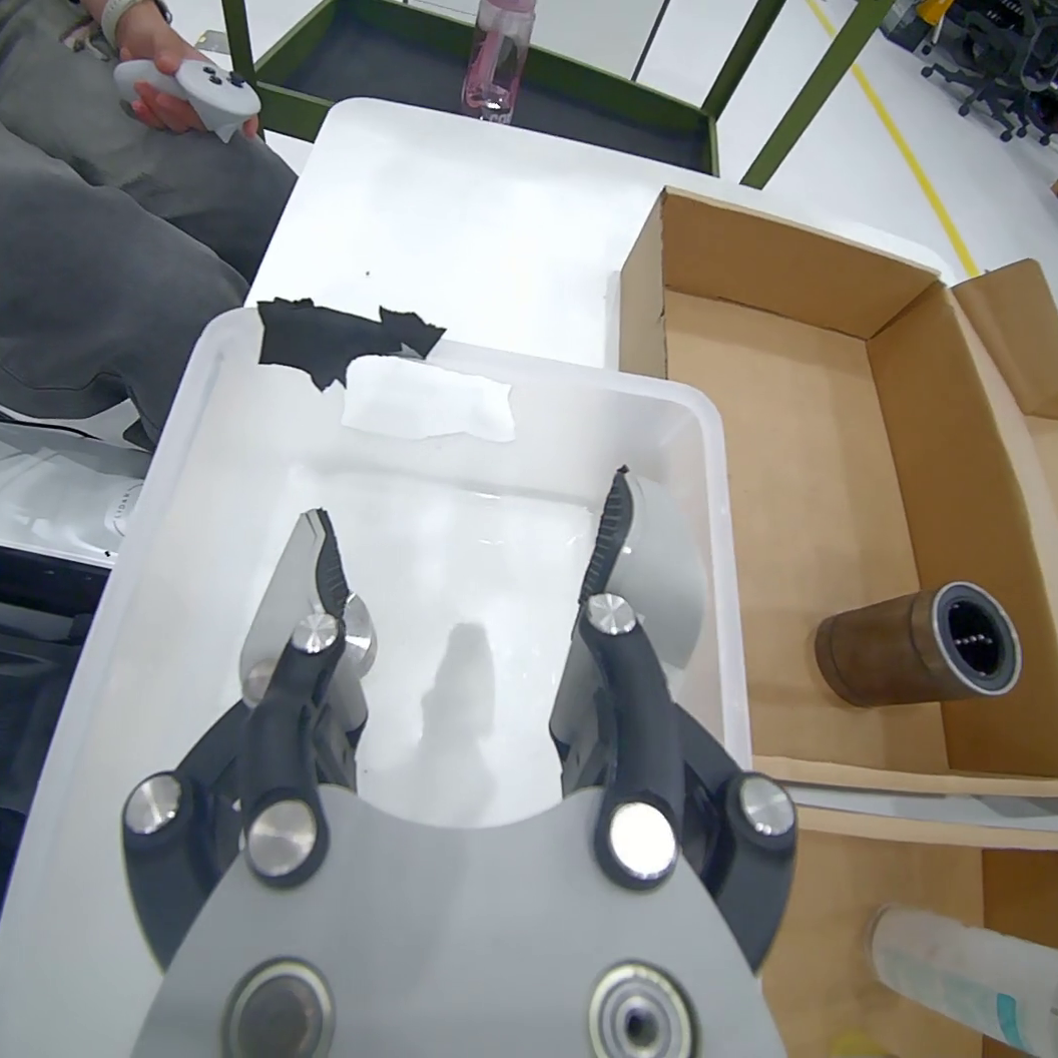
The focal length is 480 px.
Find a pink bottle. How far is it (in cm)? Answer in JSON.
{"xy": [502, 34], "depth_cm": 57.4}
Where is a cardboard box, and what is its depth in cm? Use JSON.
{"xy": [907, 442], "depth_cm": 31.2}
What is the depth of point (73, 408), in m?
0.430
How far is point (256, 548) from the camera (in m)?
0.238
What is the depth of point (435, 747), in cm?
21.8
